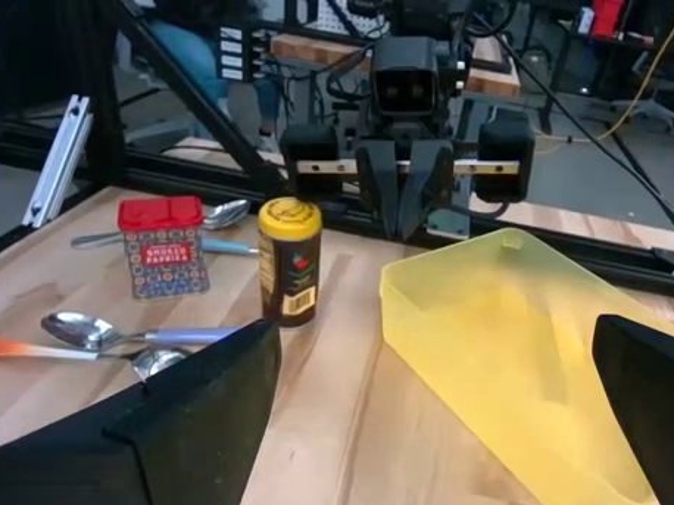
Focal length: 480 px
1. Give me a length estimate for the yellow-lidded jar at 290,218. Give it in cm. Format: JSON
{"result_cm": 11.1}
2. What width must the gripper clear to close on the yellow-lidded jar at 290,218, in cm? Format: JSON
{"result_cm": 4.9}
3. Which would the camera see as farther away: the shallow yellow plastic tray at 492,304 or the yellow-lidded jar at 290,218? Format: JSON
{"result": "shallow yellow plastic tray"}
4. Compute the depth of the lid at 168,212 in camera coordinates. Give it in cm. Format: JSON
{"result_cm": 40.6}
